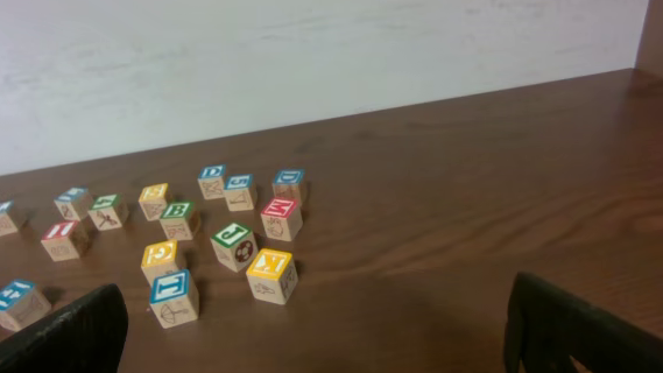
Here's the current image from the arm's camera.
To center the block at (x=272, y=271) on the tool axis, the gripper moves 3.0 cm left and 12.3 cm down.
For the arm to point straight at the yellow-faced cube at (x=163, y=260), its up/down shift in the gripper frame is 13.4 cm down.
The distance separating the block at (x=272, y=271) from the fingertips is 21.3 cm.
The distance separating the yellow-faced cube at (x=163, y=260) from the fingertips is 27.2 cm.
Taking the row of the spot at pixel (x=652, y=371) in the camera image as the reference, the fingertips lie above it.
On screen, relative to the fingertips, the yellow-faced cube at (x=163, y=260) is higher.
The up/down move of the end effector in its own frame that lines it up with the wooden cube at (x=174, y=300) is 13.8 cm down.
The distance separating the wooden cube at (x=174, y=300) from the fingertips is 23.2 cm.
